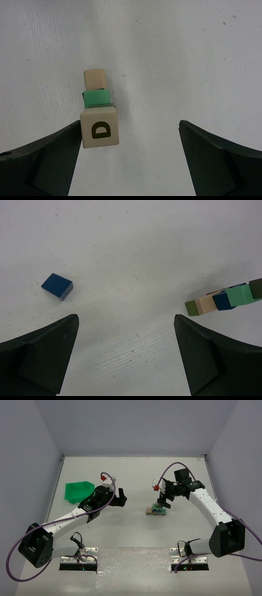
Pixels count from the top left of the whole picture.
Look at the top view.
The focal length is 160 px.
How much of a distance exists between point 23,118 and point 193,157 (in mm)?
269

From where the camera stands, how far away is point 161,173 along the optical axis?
1.037ft

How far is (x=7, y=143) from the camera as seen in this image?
261 millimetres

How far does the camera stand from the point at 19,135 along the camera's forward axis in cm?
26.4

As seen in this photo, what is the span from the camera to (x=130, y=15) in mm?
281

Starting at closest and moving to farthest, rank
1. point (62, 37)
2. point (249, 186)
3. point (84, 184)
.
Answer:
point (249, 186) < point (62, 37) < point (84, 184)

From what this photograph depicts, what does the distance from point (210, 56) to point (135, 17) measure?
16.5 centimetres

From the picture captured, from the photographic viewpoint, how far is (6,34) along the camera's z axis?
249 mm

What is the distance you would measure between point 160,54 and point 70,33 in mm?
159

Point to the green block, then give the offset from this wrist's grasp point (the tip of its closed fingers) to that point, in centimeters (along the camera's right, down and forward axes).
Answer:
(97, 98), offset (-4.2, -2.1, 3.8)

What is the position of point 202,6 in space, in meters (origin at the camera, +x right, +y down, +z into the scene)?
(0.130, -0.179, 0.303)

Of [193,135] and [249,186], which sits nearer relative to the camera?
[249,186]

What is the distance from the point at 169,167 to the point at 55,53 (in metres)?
0.296

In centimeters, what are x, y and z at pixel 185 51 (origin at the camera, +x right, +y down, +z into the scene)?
(9.8, -9.4, 30.5)

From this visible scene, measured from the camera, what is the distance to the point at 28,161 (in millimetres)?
69

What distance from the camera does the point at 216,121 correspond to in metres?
0.330

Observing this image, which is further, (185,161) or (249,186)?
(185,161)

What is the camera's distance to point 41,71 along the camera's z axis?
26.3cm

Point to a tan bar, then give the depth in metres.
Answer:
[94,78], 0.239 metres
